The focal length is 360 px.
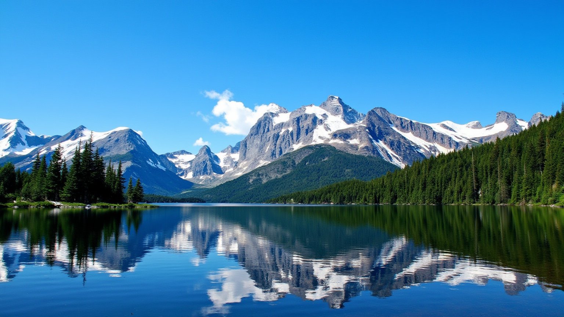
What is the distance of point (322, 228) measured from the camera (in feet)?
192

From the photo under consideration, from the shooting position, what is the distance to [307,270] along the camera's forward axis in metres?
26.2

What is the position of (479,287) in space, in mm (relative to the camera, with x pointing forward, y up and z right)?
(21016, -7442, 11434)

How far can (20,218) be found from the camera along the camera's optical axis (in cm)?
6391

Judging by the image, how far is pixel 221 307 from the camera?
1727 centimetres

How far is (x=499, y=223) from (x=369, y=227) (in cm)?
2053

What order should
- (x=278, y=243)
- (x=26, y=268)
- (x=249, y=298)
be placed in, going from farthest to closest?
(x=278, y=243) → (x=26, y=268) → (x=249, y=298)

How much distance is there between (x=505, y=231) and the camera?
4631 cm

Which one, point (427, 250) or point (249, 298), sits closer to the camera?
point (249, 298)

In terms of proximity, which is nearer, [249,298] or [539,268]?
[249,298]

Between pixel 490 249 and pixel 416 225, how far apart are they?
25834 mm

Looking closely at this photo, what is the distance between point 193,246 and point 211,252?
4756mm

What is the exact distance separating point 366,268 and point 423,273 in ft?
12.9

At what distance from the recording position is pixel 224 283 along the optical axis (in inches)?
872

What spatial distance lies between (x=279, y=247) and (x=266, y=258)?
22.4 ft

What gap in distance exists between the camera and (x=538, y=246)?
33625 mm

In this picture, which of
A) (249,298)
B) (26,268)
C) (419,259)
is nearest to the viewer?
(249,298)

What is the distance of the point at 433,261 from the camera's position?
28.5 m

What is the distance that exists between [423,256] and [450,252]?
3.39 m

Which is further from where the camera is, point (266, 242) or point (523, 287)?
point (266, 242)

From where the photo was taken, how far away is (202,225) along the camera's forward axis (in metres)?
67.9

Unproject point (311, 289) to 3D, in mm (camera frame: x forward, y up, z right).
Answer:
(21203, -7637, 1703)

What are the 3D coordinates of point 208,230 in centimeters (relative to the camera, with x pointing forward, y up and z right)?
(5691, -1135, -1153)
